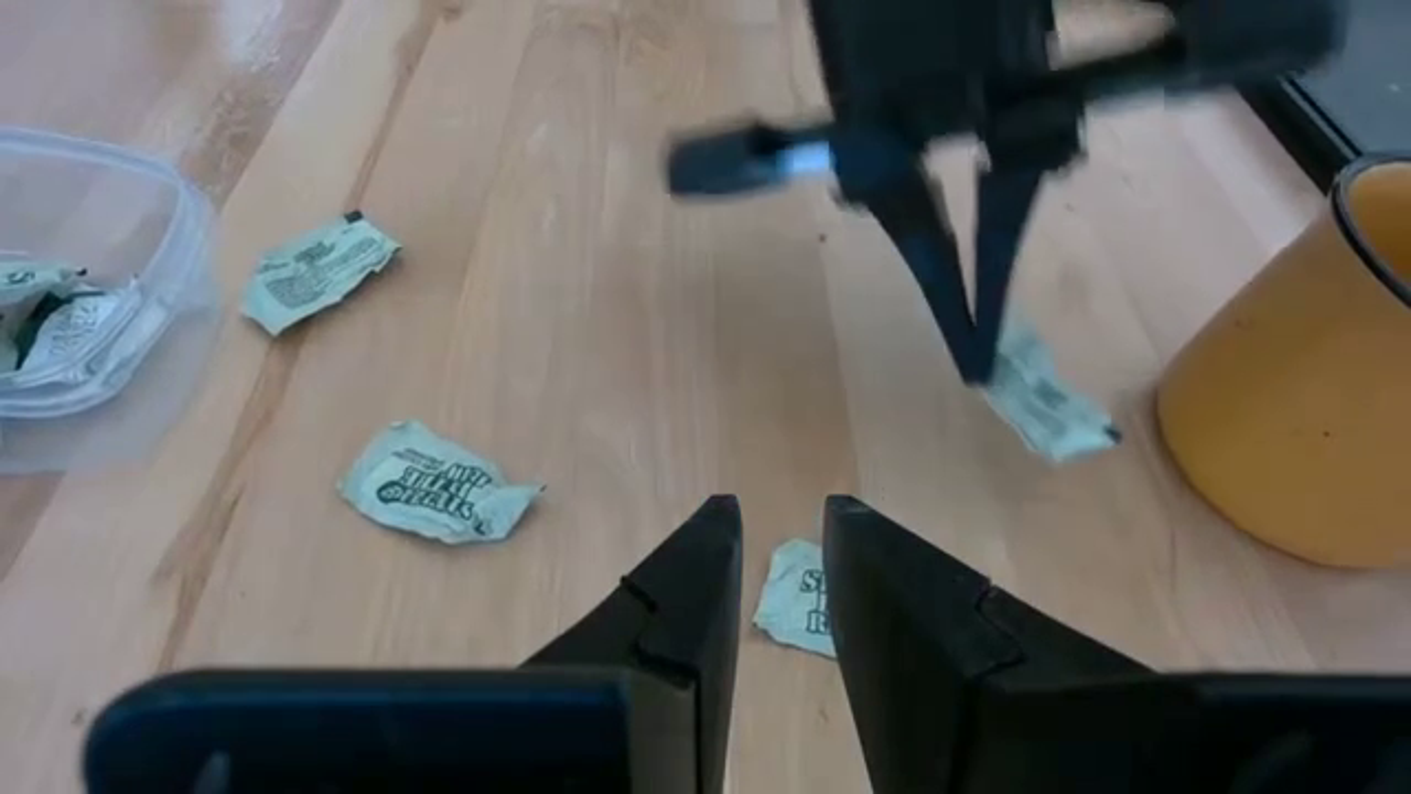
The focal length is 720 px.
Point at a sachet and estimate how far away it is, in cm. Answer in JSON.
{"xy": [1048, 409], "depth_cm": 22.1}
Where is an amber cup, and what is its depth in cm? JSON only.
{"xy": [1312, 398], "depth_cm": 20.8}
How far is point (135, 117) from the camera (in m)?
0.284
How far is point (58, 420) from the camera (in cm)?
20.3
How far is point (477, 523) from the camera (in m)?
0.200
